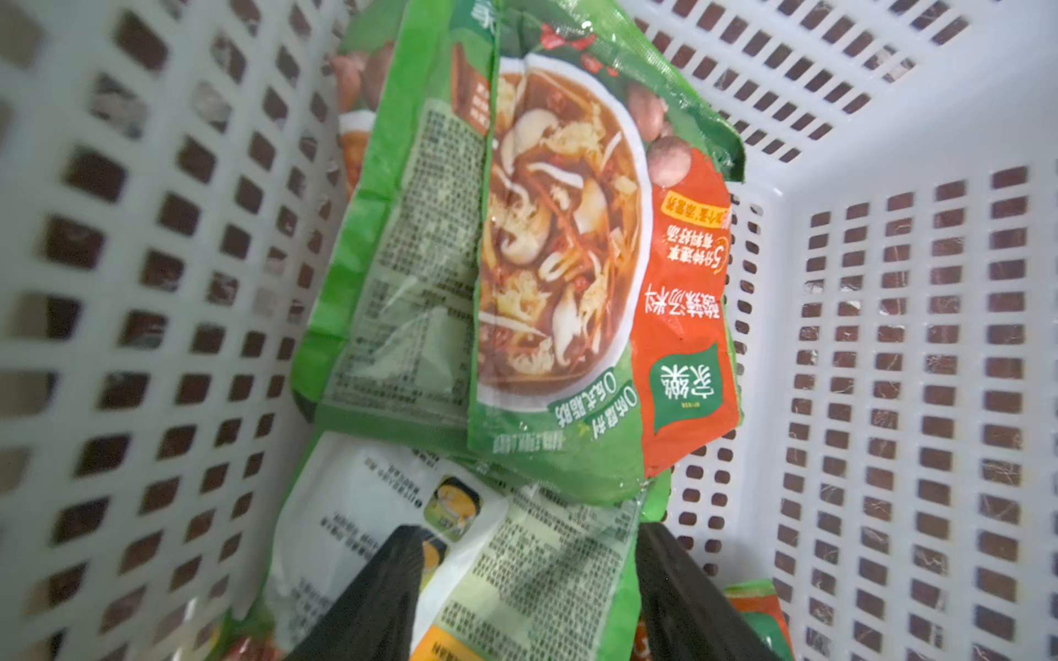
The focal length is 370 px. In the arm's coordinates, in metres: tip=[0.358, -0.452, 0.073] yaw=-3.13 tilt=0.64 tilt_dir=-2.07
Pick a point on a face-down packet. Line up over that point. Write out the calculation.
Face-down packet: pixel (476, 550)
Going straight down, the gripper lands at: (495, 494)
Error right in the image ≈ -0.007 m
Error up in the image ≈ -0.016 m
Image right, in the arm's axes = (cos(yaw), sin(yaw)) = (cos(-3.13), sin(-3.13)) = (-1.000, -0.012)
Image up, in the arm's axes = (-sin(yaw), cos(yaw)) = (0.012, -1.000)
Move = error right × image right + error up × image up = -0.007 × (-1.000, -0.012) + (-0.016) × (0.012, -1.000) = (0.007, 0.016) m
Goal = tip + move = (0.358, -0.452) + (0.007, 0.016) = (0.365, -0.436) m
Length of the move = √(0.007² + 0.016²) = 0.017 m
Lined up before moving (within 0.02 m)? 0.017 < 0.02, so yes
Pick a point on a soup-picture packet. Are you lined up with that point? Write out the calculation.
Soup-picture packet: pixel (573, 256)
Going straight down, the gripper lands at: (495, 494)
Error right in the image ≈ 0.022 m
Error up in the image ≈ 0.075 m
Image right, in the arm's axes = (cos(yaw), sin(yaw)) = (cos(-3.13), sin(-3.13)) = (-1.000, -0.012)
Image up, in the arm's axes = (-sin(yaw), cos(yaw)) = (0.012, -1.000)
Move = error right × image right + error up × image up = 0.022 × (-1.000, -0.012) + 0.075 × (0.012, -1.000) = (-0.021, -0.075) m
Goal = tip + move = (0.358, -0.452) + (-0.021, -0.075) = (0.337, -0.527) m
Length of the move = √((-0.021)² + (-0.075)²) = 0.078 m
Lined up (within 0.02 m)? 0.078 ≥ 0.02, so no
